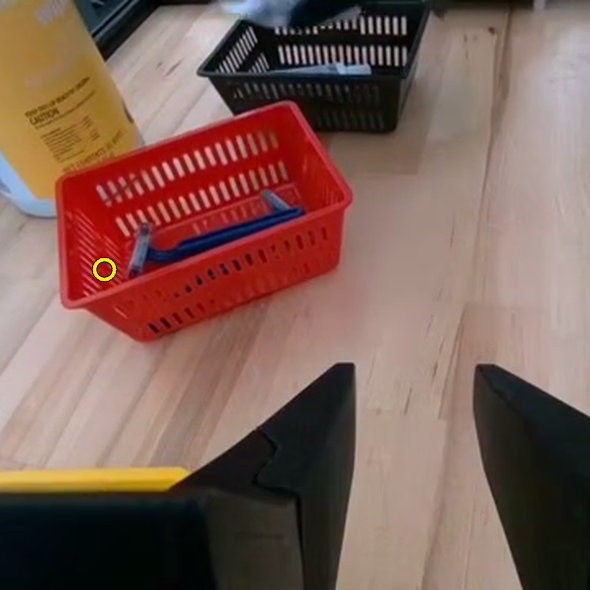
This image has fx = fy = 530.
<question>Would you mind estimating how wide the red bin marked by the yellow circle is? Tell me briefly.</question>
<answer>15.1 centimetres</answer>
